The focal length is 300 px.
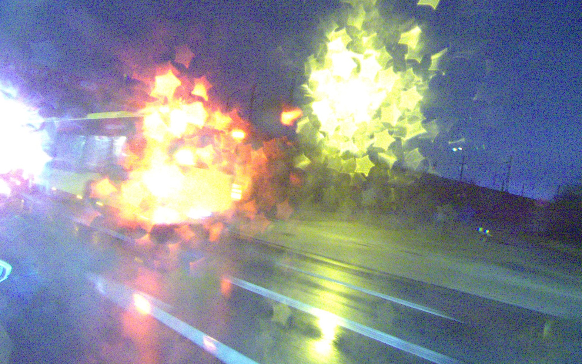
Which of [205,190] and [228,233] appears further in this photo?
[228,233]

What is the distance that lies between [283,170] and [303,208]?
836cm

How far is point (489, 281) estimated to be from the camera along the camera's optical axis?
715 centimetres

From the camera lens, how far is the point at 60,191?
9.89m

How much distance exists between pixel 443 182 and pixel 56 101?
53252mm

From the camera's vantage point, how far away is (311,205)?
23.5 metres

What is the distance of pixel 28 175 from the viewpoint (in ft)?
40.8

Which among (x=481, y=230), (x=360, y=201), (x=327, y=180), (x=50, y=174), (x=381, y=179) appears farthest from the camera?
(x=381, y=179)

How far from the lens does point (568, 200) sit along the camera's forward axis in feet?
97.4

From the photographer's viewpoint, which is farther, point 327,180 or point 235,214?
point 327,180

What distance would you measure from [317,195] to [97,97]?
2044 cm

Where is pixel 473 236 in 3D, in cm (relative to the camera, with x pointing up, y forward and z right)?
(-279, 1874, 1133)

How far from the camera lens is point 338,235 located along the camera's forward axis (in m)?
11.6

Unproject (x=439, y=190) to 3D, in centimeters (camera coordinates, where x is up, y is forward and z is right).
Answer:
(-1, 4997, 2461)

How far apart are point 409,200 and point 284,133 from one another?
17.3 meters

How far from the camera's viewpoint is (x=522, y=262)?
1099 cm

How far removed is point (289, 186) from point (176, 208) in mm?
20597

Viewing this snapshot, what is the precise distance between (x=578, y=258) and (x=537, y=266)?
299 inches

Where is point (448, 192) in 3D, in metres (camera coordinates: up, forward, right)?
(-0.36, 50.53, 26.43)

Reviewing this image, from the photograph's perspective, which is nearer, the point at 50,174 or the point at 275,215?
the point at 50,174

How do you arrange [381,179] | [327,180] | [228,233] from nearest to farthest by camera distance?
[228,233] < [327,180] < [381,179]

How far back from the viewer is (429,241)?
13.4 m

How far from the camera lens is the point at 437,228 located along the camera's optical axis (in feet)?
56.3
